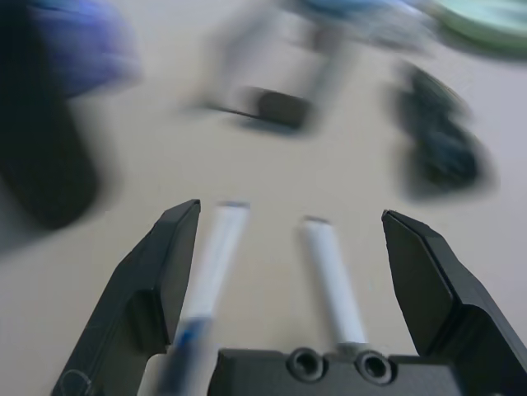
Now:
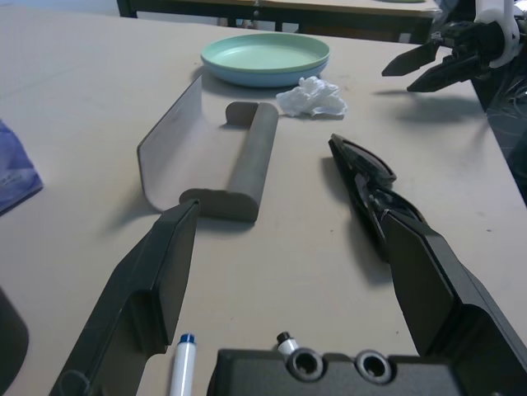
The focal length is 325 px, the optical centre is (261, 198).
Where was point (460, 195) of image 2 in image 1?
out of view
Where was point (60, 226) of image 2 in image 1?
[137, 109]
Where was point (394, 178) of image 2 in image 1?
[456, 110]
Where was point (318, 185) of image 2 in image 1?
[375, 107]
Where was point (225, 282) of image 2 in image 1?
[270, 173]
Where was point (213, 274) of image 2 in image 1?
[261, 165]
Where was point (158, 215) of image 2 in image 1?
[220, 112]
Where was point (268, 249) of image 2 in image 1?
[313, 154]
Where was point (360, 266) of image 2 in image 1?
[397, 182]
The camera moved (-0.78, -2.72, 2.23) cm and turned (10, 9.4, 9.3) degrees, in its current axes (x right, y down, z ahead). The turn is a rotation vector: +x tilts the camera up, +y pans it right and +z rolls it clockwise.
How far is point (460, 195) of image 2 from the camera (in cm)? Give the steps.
In image 1: out of view, so can't triangulate
Estimated depth ≈ 26.2 cm
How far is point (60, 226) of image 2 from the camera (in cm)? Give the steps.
In image 1: (137, 109)
Lens distortion: small
Corrected for the turn = (137, 109) rotated by (-10, -9.4, -9.3) degrees = (67, 189)
Shift in y = 189 - 226 = -37 px
Pixels from centre = 189 - 198 = -9 px
Depth = (focal length * move down - pixels from centre * move ahead) / shift = (325 * (-2.72) - (-9) * 2.23) / (-37) = (-884 - (-20.07)) / (-37) = -863.93 / (-37) = 23.3 cm
